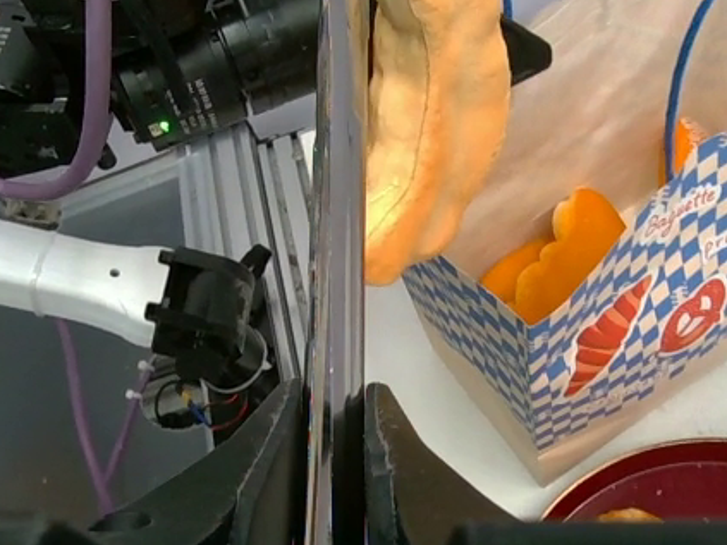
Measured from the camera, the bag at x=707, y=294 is 0.37 metres away.
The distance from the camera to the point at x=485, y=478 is 0.51 metres.
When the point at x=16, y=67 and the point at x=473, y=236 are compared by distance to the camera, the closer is the point at x=16, y=67.
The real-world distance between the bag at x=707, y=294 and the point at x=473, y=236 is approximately 0.17 metres.
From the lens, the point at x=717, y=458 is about 0.47 metres away.
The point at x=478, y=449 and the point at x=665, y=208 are 0.28 metres apart.
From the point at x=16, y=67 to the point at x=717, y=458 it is 0.49 metres.
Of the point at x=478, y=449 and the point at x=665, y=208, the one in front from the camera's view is the point at x=665, y=208.
